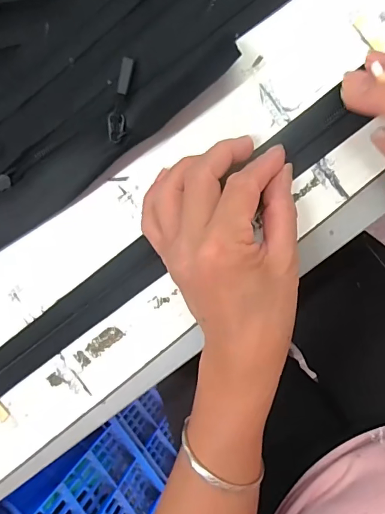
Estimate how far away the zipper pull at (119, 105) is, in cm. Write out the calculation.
Opposite edges: (125, 56), (114, 144)
Physical span ~ 5.8 cm
Span in the image = sqrt((125 - 114)**2 + (144 - 56)**2) = 89 px
Focal length ~ 420 px
Distance = focal length * physical span / span in the image = 420 * 5.8 / 89 = 27.4 cm
